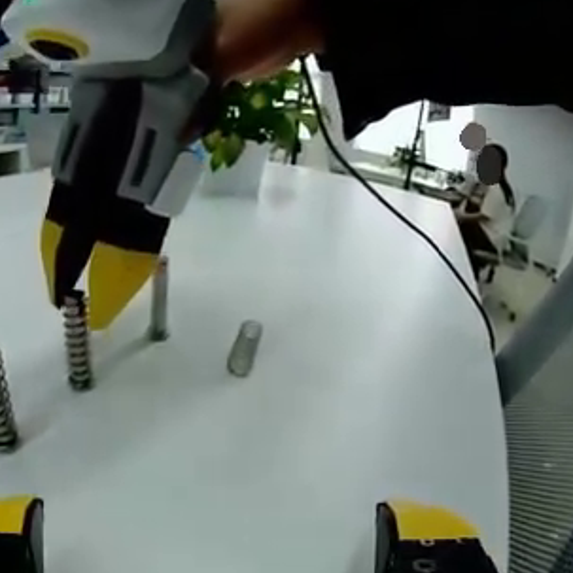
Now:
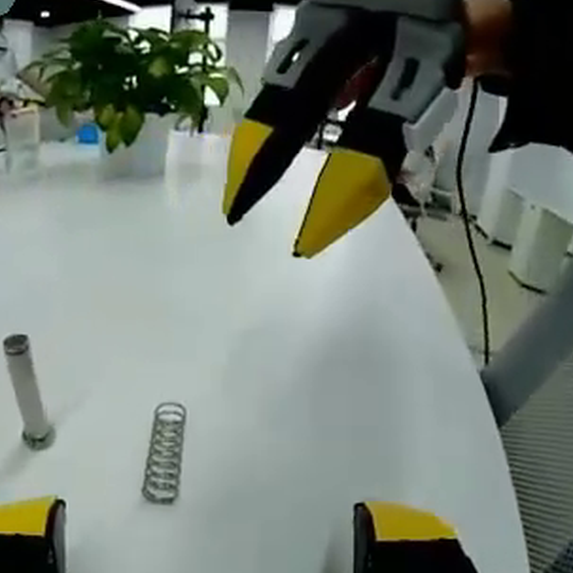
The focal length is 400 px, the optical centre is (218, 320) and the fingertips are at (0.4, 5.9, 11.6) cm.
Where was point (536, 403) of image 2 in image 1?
[536, 388]
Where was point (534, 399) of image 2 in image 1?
[534, 383]
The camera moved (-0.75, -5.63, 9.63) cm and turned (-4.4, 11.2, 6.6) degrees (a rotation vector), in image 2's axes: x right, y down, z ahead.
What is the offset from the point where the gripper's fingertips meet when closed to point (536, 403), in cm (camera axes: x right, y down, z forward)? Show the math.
Same point in image 1: (536, 388)
Lens distortion: significant, but it mostly cancels in the depth
With the camera's turn undone = (536, 388) rotated by (4.4, -11.2, -6.6) degrees = (426, 322)
Shift in x = 426 - 536 = -110 px
Pixels from centre = 426 - 218 = 208 px
Depth = (focal length · move right - pixels from centre · move ahead) / shift = (400 · (-0.75) - 208 · 9.63) / (-110) = (-300 - 2003.04) / (-110) = -2303.04 / (-110) = 20.9 cm
Right of the camera ≈ 22.1 cm
Down from the camera ≈ 5.8 cm
From the fingertips = (right, down, depth) - fingertips = (22.1, 5.8, 20.9) - (0.4, 5.9, 11.6) = (21.7, -0.1, 9.3) cm
Would the fingertips close on that exact spot? no
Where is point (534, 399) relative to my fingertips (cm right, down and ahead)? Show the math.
Same point in image 1: (534, 383)
Lens distortion: significant, but it mostly cancels in the depth
With the camera's turn undone = (534, 383) rotated by (4.4, -11.2, -6.6) degrees = (424, 318)
Shift in x = 424 - 534 = -110 px
Pixels from centre = 424 - 218 = 206 px
Depth = (focal length · move right - pixels from centre · move ahead) / shift = (400 · (-0.75) - 206 · 9.63) / (-110) = (-300 - 1983.78) / (-110) = -2283.78 / (-110) = 20.8 cm
Right of the camera ≈ 21.8 cm
Down from the camera ≈ 5.5 cm
From the fingertips = (right, down, depth) - fingertips = (21.8, 5.5, 20.8) - (0.4, 5.9, 11.6) = (21.4, -0.4, 9.2) cm
Would the fingertips close on that exact spot? no
